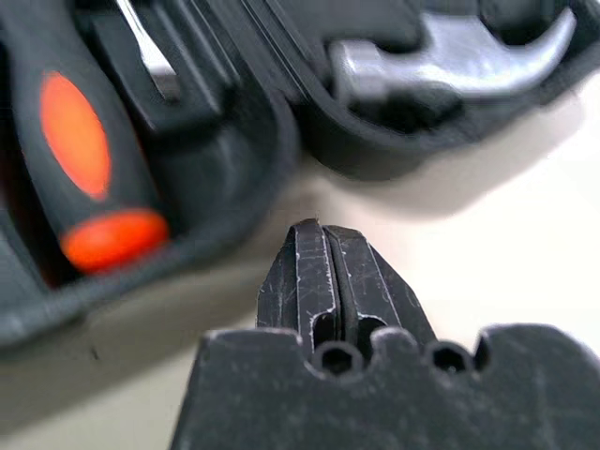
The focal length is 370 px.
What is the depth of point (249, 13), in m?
0.11
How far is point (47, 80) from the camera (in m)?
0.10
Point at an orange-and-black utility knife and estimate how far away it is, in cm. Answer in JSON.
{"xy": [82, 152], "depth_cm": 9.3}
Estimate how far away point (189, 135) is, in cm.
11.0
